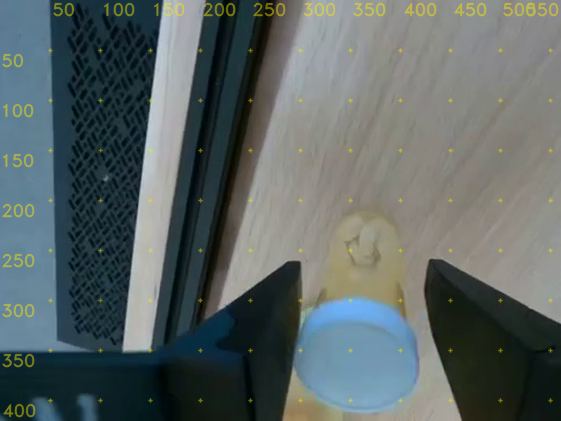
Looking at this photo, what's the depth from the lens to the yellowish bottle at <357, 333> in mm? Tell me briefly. The yellowish bottle at <357, 333> sits 77 millimeters from the camera.
